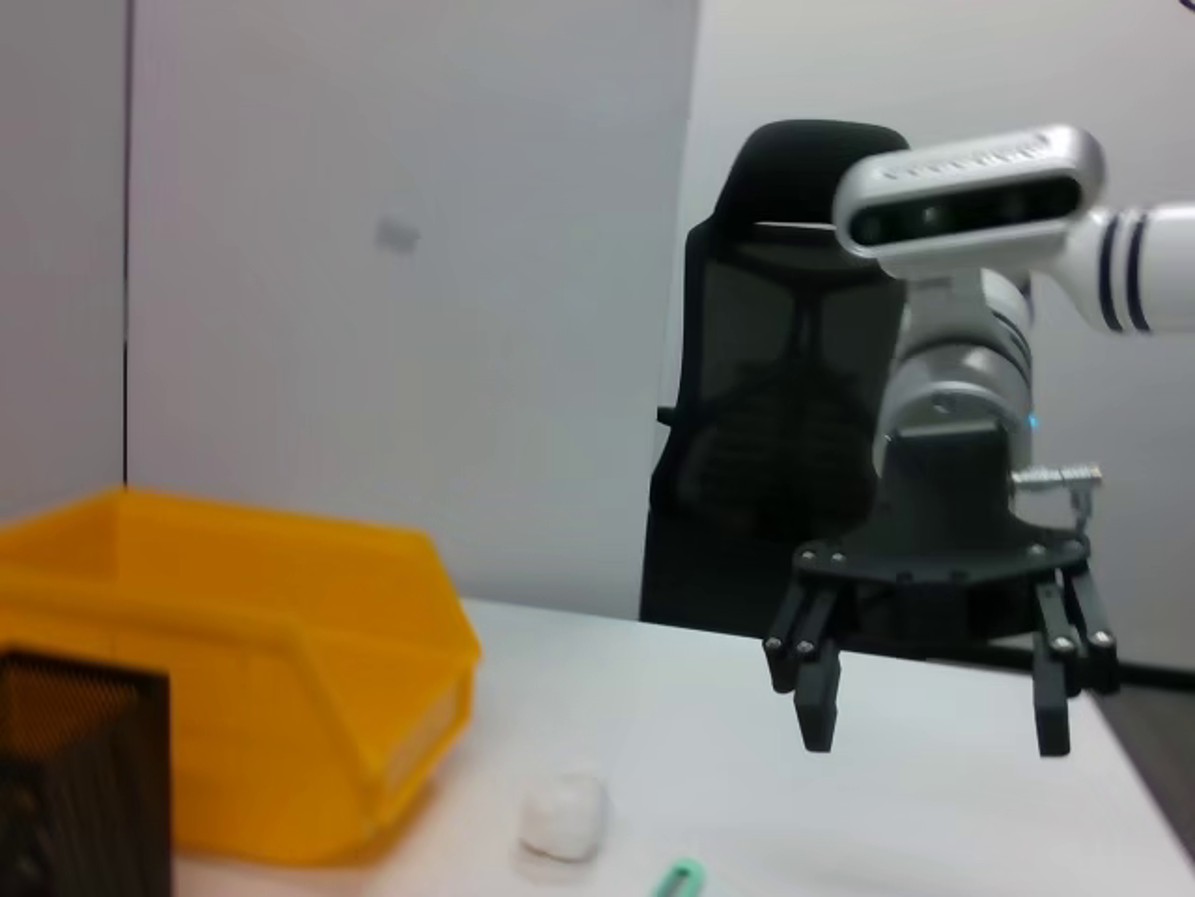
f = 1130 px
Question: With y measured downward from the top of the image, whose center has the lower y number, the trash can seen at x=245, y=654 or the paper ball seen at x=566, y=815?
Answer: The trash can

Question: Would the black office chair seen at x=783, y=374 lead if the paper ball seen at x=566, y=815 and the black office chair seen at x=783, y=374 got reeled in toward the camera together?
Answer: No

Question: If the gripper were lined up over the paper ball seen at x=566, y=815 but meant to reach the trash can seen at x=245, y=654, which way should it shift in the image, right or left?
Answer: Left

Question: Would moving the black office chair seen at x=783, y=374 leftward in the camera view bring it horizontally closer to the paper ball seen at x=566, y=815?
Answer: Yes

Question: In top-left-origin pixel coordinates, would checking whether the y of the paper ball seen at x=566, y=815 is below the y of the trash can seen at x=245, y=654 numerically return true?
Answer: No

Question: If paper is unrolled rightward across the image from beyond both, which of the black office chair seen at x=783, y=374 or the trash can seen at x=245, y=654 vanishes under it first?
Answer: The trash can

